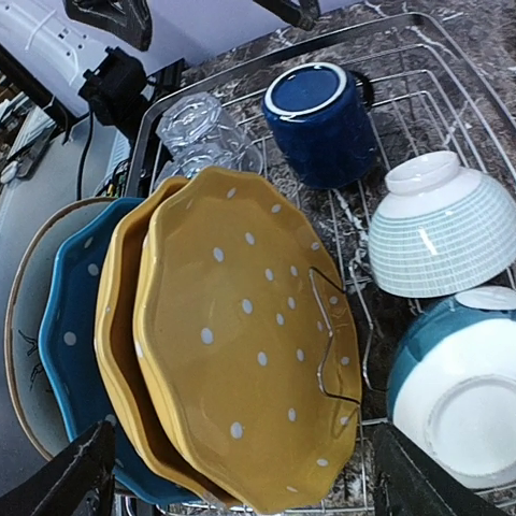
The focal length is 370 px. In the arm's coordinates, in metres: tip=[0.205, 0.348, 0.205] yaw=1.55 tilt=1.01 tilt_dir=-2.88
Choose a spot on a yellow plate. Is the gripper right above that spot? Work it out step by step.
Yellow plate: at (232, 333)
Where the gripper would land: (337, 442)
Error right in the image ≈ -0.033 m
Error up in the image ≈ 0.055 m
Image right, in the arm's axes = (cos(yaw), sin(yaw)) = (cos(1.55), sin(1.55)) = (0.021, 1.000)
Image up, in the arm's axes = (-sin(yaw), cos(yaw)) = (-1.000, 0.021)
Move = error right · image right + error up · image up = -0.033 · (0.021, 1.000) + 0.055 · (-1.000, 0.021) = (-0.056, -0.032) m
Goal = tip + move = (0.205, 0.348) + (-0.056, -0.032) = (0.149, 0.316) m
Length of the move = √((-0.056)² + (-0.032)²) = 0.064 m
Lined up (within 0.02 m)? 0.064 ≥ 0.02, so no
